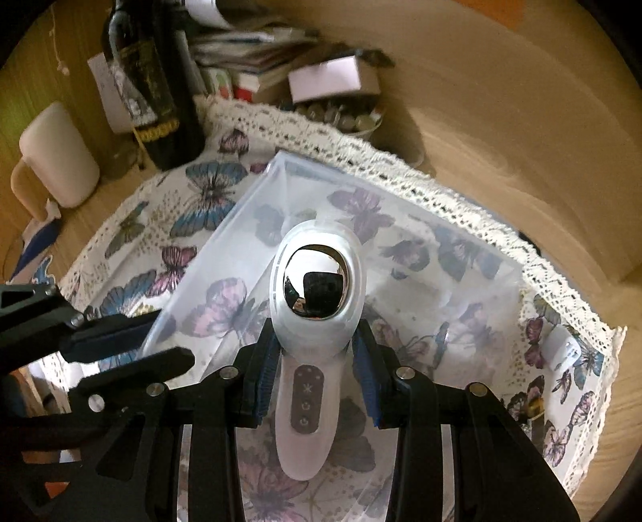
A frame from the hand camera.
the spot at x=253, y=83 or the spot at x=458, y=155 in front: the spot at x=253, y=83
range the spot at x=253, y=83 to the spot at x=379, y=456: 30 cm
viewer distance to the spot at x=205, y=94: 19 cm
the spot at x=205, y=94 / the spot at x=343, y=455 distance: 33 cm
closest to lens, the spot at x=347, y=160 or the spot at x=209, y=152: the spot at x=347, y=160
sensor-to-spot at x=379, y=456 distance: 12 cm
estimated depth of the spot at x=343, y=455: 12 cm
